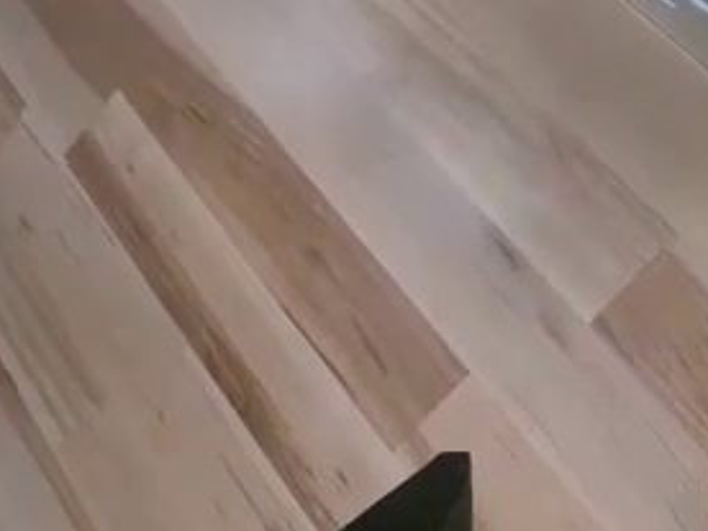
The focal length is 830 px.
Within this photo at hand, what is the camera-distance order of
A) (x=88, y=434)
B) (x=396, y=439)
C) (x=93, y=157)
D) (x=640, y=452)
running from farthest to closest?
(x=93, y=157) > (x=88, y=434) > (x=396, y=439) > (x=640, y=452)

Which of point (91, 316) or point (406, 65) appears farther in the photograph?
point (91, 316)

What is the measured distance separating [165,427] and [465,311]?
149 mm

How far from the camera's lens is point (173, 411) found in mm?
379

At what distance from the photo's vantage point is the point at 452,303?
31.7 centimetres

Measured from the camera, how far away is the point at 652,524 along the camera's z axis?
25.9 centimetres

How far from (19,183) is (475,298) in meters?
0.26

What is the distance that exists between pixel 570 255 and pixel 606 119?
52 mm

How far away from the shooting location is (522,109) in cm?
32.0

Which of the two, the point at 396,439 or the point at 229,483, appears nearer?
the point at 396,439

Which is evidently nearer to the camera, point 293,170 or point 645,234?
point 645,234

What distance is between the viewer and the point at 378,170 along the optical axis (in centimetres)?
34.8

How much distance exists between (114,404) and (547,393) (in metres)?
0.21

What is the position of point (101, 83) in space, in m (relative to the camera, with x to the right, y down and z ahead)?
(-0.119, -0.087, 0.446)

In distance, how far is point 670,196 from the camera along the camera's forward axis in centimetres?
28.1

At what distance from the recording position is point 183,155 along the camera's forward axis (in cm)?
40.7

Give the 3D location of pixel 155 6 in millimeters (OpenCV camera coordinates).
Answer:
(-91, -123, 437)

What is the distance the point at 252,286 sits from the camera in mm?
370

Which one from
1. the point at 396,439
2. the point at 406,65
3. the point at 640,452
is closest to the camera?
the point at 640,452

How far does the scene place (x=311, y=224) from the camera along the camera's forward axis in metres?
0.36

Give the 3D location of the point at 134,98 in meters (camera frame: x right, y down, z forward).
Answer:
(-0.100, -0.078, 0.432)

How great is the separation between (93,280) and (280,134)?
4.64 inches

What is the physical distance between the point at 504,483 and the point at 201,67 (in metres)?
0.24
